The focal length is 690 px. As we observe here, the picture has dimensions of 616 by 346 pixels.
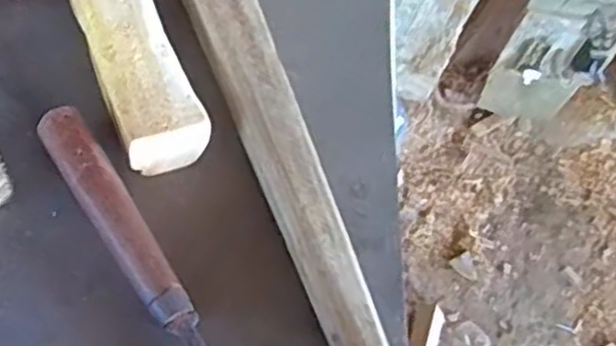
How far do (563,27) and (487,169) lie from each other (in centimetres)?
30.7

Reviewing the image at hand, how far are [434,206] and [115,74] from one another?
1.054 m

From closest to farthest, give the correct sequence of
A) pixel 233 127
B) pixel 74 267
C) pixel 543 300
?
pixel 74 267 < pixel 233 127 < pixel 543 300

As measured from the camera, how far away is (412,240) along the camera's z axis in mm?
1369

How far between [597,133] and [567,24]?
0.359 meters

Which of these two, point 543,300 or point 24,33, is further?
point 543,300

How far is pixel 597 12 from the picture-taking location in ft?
4.302

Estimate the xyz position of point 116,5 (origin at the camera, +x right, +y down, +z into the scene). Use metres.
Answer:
(-0.136, -0.118, 0.478)

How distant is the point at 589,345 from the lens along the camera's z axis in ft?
4.372

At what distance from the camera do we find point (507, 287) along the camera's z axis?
4.469 ft

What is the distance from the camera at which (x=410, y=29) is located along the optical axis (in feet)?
4.201

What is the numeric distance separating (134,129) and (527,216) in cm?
117.9

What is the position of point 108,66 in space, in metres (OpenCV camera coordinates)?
(-0.133, -0.071, 0.448)

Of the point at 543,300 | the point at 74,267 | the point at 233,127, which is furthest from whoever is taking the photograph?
the point at 543,300

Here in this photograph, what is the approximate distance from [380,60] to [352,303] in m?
0.221

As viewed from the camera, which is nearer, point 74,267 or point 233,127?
point 74,267

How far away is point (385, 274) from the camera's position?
438mm

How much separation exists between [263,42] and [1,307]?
0.815 ft

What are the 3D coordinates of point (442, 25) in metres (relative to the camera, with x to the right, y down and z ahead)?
(0.219, -0.249, 1.262)

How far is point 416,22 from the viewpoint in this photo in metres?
1.267

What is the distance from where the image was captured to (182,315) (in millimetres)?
374

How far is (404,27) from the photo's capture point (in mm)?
1278
